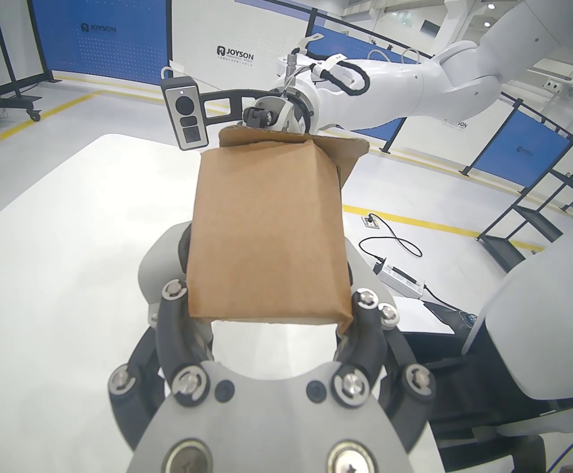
**Question:** How far away from the viewer does the point at (x=424, y=27) sit?
Options: 61 centimeters | 183 centimeters | 106 centimeters | 316 centimeters
**Answer:** 316 centimeters

**Question:** So how far away from us is the point at (x=126, y=107) in this picture?
Options: 216 centimeters | 153 centimeters
**Answer:** 216 centimeters

**Question:** Which of the two, the point at (x=231, y=84) or the point at (x=168, y=200), is further from the camera?
Options: the point at (x=231, y=84) | the point at (x=168, y=200)
**Answer:** the point at (x=231, y=84)

**Question:** Is the point at (x=162, y=299) more remote from the camera than the point at (x=97, y=389)?
Options: No | Yes
**Answer:** No

**Question:** What's the depth to the point at (x=160, y=57)?
Options: 482 centimeters | 225 centimeters
**Answer:** 225 centimeters

